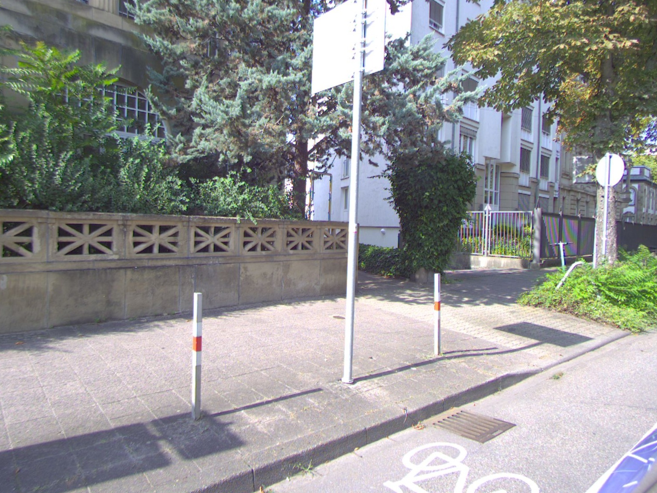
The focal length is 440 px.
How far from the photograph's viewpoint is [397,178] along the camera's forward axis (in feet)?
35.9

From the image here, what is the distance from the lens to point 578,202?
38.6m

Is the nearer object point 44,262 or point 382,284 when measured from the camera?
point 44,262

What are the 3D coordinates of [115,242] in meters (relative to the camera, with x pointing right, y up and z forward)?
(-2.81, 0.06, 5.57)

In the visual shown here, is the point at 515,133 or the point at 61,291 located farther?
the point at 515,133

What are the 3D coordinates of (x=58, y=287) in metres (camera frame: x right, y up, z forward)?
(-3.25, -0.47, 5.05)

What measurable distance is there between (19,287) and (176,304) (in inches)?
79.2

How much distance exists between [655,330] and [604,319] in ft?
2.28

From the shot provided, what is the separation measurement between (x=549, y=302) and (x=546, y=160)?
94.0 feet

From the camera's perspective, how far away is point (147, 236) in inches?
231

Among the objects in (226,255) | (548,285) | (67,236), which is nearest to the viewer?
(67,236)

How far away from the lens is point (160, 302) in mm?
6033

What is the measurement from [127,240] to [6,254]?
1.44 meters

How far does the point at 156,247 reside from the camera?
674 centimetres

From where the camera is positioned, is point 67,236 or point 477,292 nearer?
point 67,236

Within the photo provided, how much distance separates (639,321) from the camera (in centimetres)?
771

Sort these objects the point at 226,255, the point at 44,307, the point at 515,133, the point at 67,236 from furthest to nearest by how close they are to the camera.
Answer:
1. the point at 515,133
2. the point at 226,255
3. the point at 67,236
4. the point at 44,307

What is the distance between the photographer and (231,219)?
22.3ft

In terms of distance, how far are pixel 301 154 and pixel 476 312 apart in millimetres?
4402

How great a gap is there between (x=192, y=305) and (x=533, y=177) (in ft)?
101

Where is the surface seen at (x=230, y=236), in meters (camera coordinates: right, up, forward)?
(-1.57, 0.15, 6.90)

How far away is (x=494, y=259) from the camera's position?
17912 millimetres

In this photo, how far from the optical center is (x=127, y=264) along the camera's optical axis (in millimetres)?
5685
